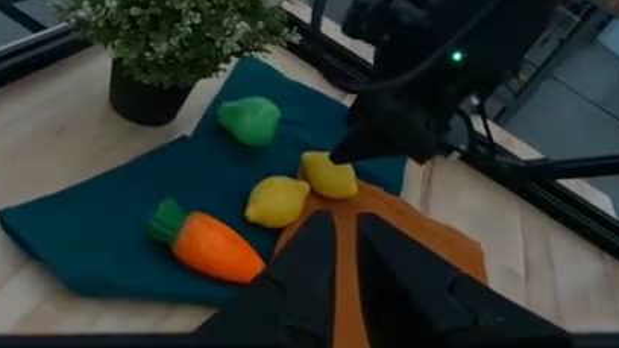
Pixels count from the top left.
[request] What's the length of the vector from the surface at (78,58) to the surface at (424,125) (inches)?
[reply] Approximately 13.6 in.
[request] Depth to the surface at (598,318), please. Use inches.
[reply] Somewhere near 22.1 in.
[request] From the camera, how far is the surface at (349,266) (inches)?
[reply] It's 16.9 in away.
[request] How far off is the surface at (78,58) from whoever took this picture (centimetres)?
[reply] Roughly 47.6 cm.
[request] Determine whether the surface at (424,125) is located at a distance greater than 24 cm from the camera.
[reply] Yes
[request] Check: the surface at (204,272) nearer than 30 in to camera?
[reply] Yes
